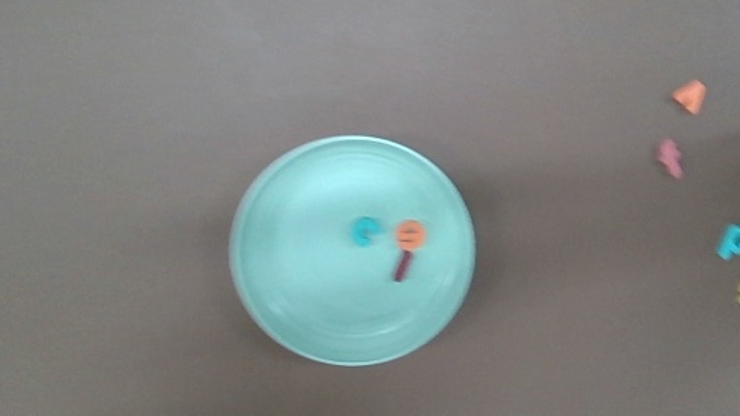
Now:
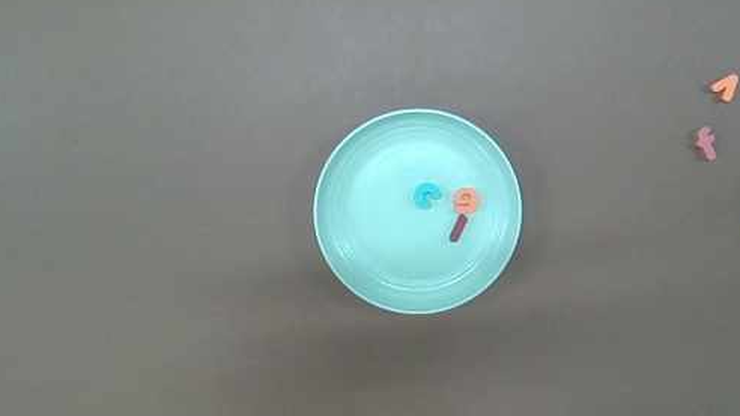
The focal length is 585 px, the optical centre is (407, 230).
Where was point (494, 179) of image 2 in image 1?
[440, 210]
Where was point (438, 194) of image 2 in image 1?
[377, 229]
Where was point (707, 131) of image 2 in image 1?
[671, 144]
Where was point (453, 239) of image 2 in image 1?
[399, 278]
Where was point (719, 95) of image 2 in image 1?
[683, 104]
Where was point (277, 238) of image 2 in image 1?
[193, 288]
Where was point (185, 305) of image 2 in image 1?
[88, 371]
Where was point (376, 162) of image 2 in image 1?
[304, 197]
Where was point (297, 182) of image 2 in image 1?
[211, 223]
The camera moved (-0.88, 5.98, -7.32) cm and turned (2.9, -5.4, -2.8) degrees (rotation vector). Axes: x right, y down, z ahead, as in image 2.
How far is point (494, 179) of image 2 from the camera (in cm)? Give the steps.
Match in image 1: (440, 210)
Lens distortion: small
Without the rotation = (440, 210) rotated by (-2.9, 5.4, 2.8) degrees = (496, 243)
Shift in y = 243 − 179 = 64 px
Pixels from centre = 243 − 230 = 13 px
Depth = (focal length × move down − pixels from centre × move ahead) / shift = (585 × 5.98 − 13 × (-7.32)) / 64 = (3498.3 − (-95.16)) / 64 = 3593.46 / 64 = 56.1 cm
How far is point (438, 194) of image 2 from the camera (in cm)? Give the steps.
Match in image 1: (377, 229)
Lens distortion: small
Without the rotation = (377, 229) rotated by (-2.9, 5.4, 2.8) degrees = (432, 259)
Shift in y = 259 − 194 = 65 px
Pixels from centre = 259 − 230 = 29 px
Depth = (focal length × move down − pixels from centre × move ahead) / shift = (585 × 5.98 − 29 × (-7.32)) / 65 = (3498.3 − (-212.28)) / 65 = 3710.58 / 65 = 57.1 cm
